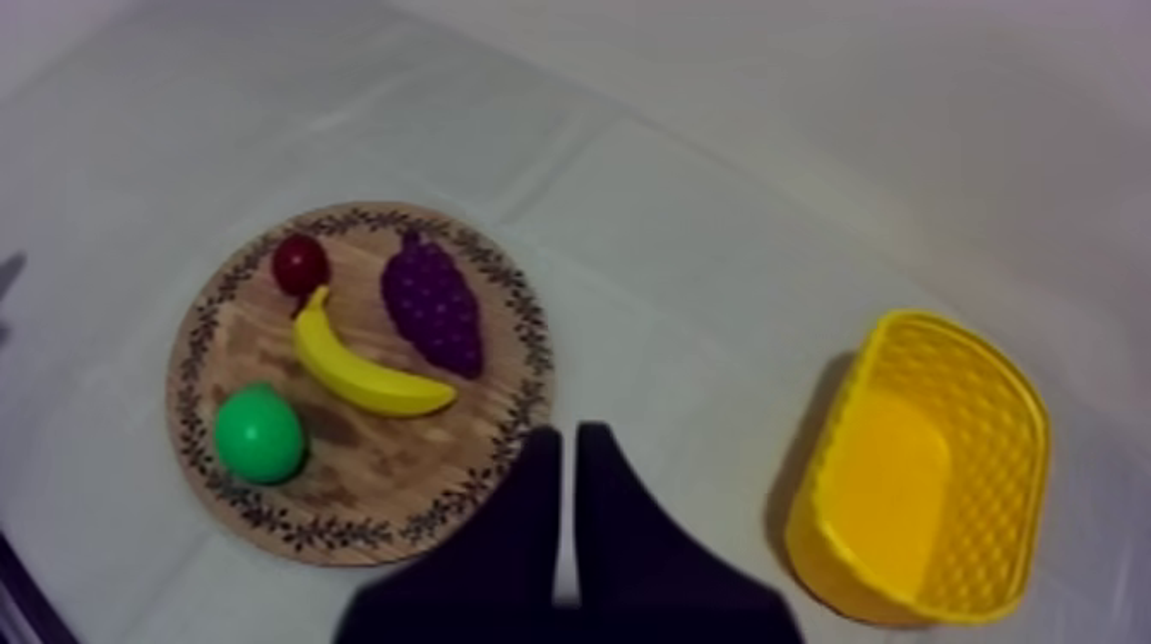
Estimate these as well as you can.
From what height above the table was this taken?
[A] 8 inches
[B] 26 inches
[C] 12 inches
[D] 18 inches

[D]

